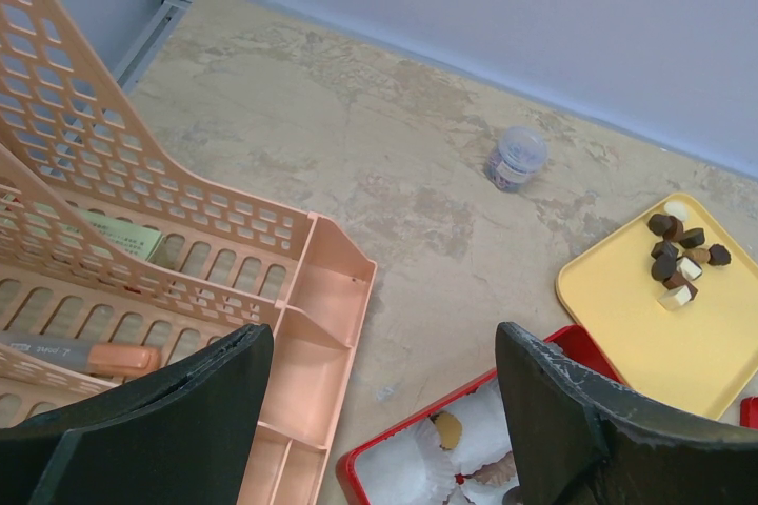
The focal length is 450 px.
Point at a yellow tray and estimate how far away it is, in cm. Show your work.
Pixel: (689, 352)
Opposite edges: (610, 236), (746, 382)
Size in the image = sqrt((746 - 610)^2 + (382 - 236)^2) = 200 px
Actual size ≈ 22.3 cm
Distance from the camera = focal length * actual size / size in the image = 450 * 22.3 / 200 = 50.2 cm
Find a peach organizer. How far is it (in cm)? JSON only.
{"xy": [56, 147], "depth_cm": 36.2}
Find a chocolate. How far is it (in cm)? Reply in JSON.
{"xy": [692, 241], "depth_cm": 57.5}
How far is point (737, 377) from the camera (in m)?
0.516
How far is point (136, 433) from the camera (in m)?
0.072
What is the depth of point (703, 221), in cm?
62.5
